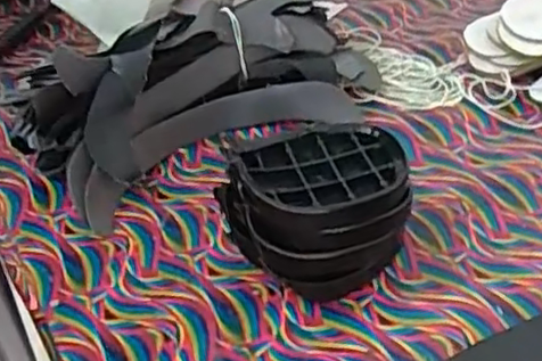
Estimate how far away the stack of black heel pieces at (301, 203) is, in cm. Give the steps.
Edges: (214, 196), (411, 196)
Actual span ≈ 13.5 cm
Span in pixels = 411 - 214 = 197 px
Focal length ≈ 730 px
Distance = focal length * actual span / span in pixels = 730 * 13.5 / 197 = 50.0 cm
